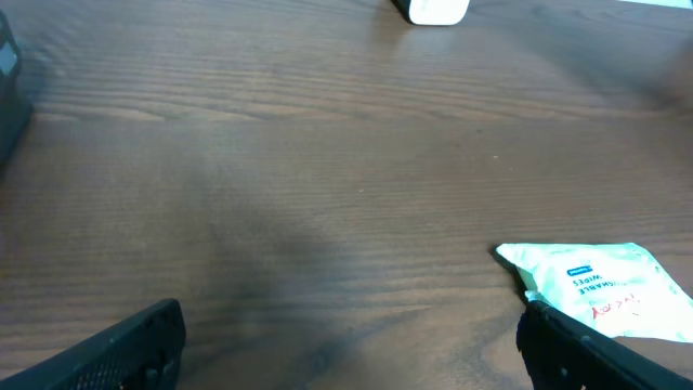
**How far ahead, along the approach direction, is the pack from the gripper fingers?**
About 0.11 meters.

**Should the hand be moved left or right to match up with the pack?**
Right.

